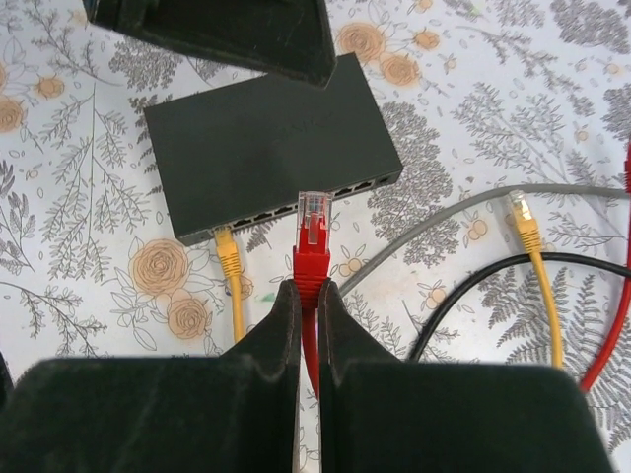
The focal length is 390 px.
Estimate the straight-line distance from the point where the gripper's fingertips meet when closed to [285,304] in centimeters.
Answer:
3.6

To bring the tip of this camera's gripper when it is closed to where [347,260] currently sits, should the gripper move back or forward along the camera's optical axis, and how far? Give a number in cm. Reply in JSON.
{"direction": "forward", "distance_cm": 12.2}

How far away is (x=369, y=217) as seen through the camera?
11.00 inches

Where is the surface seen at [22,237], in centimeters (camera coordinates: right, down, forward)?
(-20.7, -0.2, 27.0)

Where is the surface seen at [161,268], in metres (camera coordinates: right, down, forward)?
(-0.107, 0.019, 0.267)

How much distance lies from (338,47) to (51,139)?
0.770 feet

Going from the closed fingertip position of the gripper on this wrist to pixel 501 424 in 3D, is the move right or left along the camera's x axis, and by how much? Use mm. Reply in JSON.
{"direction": "right", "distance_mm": 16}

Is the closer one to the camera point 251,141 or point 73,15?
point 251,141

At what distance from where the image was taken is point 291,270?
0.269m

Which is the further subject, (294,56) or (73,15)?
(73,15)

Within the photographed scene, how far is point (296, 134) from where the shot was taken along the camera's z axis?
0.876ft

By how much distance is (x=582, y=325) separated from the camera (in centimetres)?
26.3

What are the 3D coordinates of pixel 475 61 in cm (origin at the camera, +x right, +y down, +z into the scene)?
(13.1, -14.7, 31.6)

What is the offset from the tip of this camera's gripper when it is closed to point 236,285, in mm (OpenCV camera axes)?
(-50, 10, 101)

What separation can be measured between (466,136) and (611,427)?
220mm

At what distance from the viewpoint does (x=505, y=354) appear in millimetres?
257

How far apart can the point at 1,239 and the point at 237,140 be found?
18.1 centimetres

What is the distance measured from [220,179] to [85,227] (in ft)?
0.349

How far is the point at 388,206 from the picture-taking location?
28.2cm

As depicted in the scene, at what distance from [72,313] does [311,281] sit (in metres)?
0.204

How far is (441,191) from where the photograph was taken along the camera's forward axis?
286 mm

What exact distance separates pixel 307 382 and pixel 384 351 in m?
0.182

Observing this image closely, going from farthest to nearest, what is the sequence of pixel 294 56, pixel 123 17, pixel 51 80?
1. pixel 51 80
2. pixel 294 56
3. pixel 123 17

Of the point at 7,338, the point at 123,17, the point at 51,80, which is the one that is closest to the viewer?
the point at 123,17

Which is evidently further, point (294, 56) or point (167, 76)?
point (167, 76)

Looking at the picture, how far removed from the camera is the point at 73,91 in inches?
11.82

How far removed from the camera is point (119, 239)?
0.889 feet
